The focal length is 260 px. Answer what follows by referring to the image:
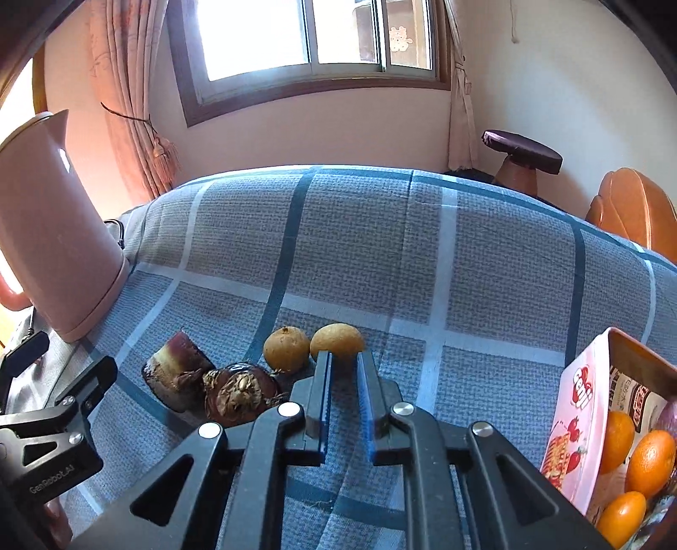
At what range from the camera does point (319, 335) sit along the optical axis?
133mm

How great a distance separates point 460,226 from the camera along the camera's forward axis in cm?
14.9

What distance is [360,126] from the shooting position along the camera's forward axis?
1.168 metres

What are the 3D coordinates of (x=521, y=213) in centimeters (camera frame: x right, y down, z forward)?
(12.2, -5.3, 13.9)

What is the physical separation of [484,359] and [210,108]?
1040 millimetres

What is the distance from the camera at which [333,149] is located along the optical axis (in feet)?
3.772

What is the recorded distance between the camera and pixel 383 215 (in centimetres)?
16.1

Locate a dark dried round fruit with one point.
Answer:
(238, 393)

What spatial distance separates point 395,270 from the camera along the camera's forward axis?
158 mm

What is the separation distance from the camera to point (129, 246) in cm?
24.6

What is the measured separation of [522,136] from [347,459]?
95.04 inches

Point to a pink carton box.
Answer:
(583, 401)

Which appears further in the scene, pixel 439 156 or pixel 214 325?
pixel 439 156

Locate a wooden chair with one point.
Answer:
(635, 211)

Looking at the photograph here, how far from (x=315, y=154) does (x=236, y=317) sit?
1.142 m

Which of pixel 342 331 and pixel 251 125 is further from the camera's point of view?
pixel 251 125

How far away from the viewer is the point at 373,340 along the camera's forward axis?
14.8 cm

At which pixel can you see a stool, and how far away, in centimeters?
(522, 154), 116.6 centimeters

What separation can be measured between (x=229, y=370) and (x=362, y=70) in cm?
154.3

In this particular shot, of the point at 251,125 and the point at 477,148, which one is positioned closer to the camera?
the point at 251,125

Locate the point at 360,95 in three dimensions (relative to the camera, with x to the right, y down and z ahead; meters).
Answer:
(0.097, -0.999, 1.047)

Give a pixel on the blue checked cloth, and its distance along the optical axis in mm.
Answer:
(423, 262), 154 mm
